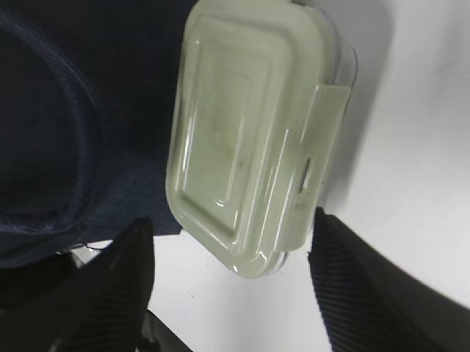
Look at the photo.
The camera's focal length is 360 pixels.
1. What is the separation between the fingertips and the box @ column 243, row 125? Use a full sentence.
The gap from the gripper tips to the box @ column 243, row 125 is around 3.0 inches.
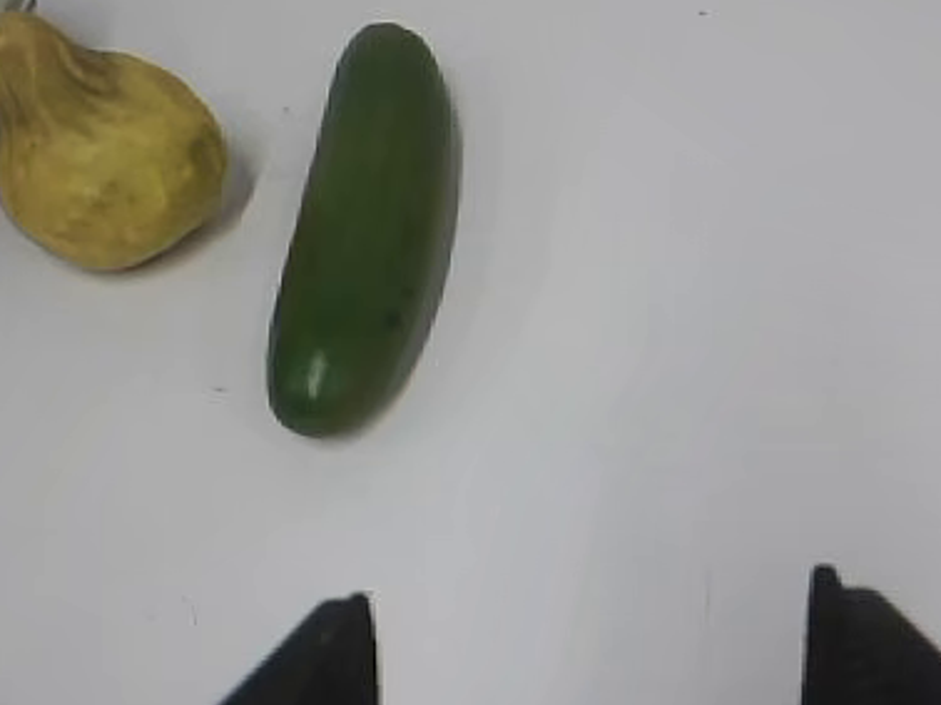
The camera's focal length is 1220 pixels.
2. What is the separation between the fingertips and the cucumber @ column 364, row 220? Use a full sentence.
The gap from the gripper tips to the cucumber @ column 364, row 220 is around 12.0 inches.
